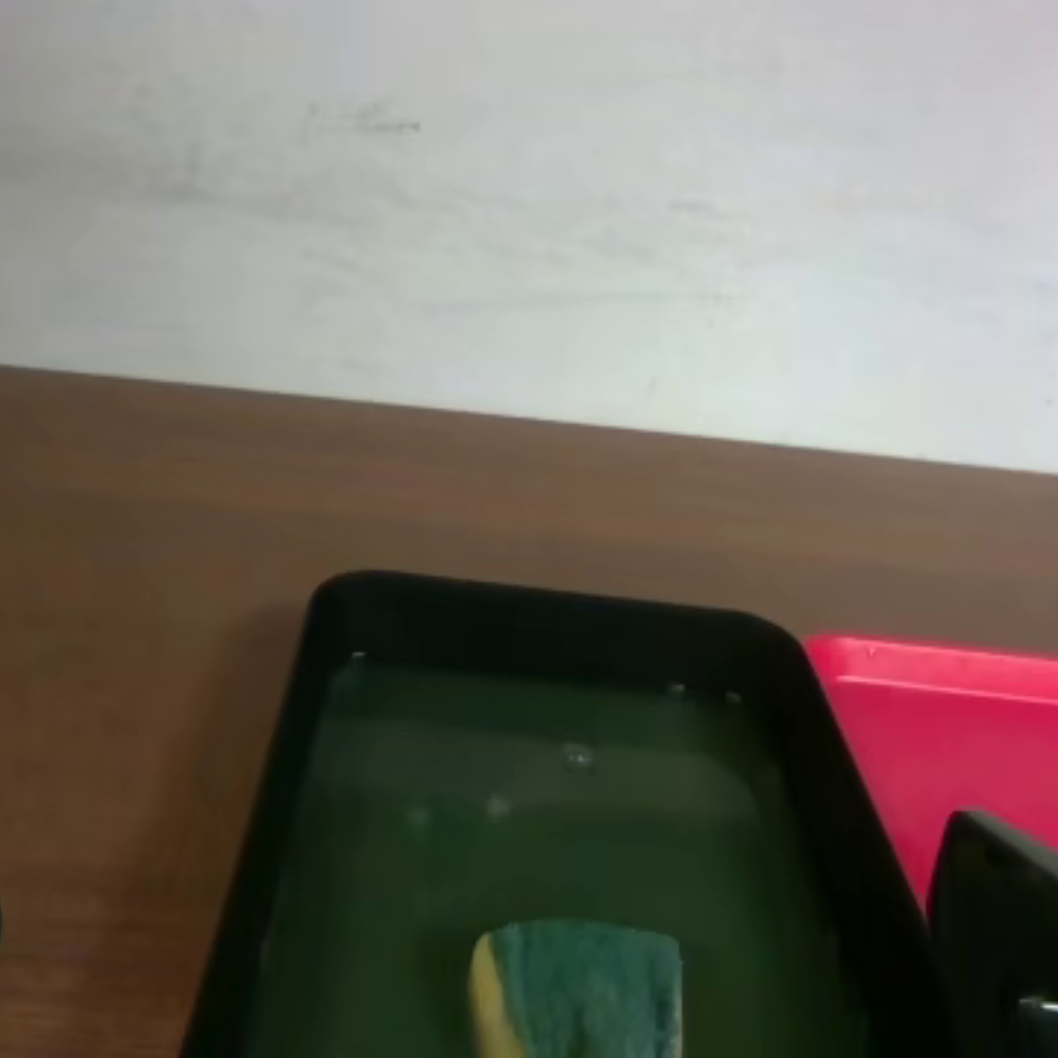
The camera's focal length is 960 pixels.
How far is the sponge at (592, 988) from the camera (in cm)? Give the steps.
Real size ~ 5.3 cm
Edge pixels: (471, 988), (680, 988)
Apparent size = 680 - 471 = 209 px
Distance = focal length * real size / apparent size = 960 * 5.3 / 209 = 24.3 cm
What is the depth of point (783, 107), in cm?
53.5
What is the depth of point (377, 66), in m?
0.524
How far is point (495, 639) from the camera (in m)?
0.381
